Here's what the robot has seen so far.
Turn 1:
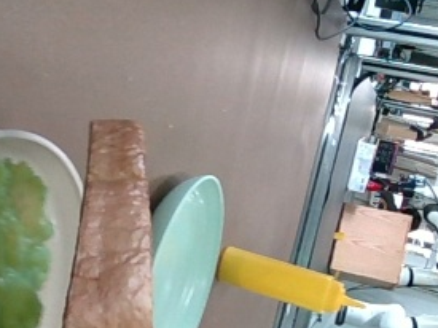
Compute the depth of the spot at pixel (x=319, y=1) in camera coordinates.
1027 millimeters
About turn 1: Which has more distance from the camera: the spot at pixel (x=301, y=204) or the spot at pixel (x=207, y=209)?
The spot at pixel (x=301, y=204)
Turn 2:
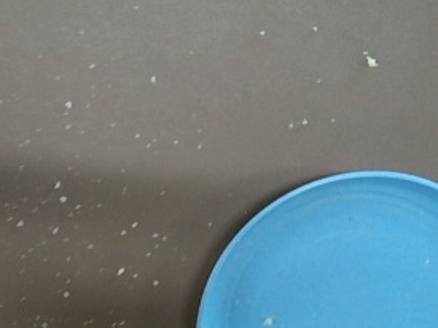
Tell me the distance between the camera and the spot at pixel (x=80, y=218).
363 millimeters
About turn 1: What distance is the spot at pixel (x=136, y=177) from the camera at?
168 millimeters
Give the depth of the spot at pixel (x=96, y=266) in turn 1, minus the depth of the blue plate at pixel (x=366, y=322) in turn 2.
-252 millimeters
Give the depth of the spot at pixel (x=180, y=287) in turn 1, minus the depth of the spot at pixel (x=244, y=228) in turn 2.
245 millimeters
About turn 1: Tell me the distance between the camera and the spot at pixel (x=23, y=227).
227 millimeters
